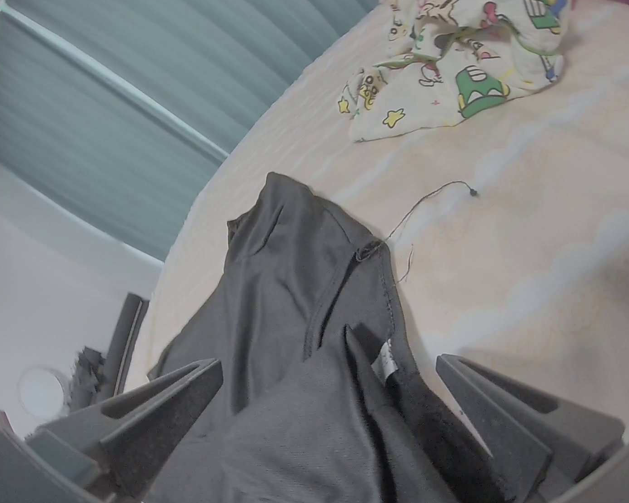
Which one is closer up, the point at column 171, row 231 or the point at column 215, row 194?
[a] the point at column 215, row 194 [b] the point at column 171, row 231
a
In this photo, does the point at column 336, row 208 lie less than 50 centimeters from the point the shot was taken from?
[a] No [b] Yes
b
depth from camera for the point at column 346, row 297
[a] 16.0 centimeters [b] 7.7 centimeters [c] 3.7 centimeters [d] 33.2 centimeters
a
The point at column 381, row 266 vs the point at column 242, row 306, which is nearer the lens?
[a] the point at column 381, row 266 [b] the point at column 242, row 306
a
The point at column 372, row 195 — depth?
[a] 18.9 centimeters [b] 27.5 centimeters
a
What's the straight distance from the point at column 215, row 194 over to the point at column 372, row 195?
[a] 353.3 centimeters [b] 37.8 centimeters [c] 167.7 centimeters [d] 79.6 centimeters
d
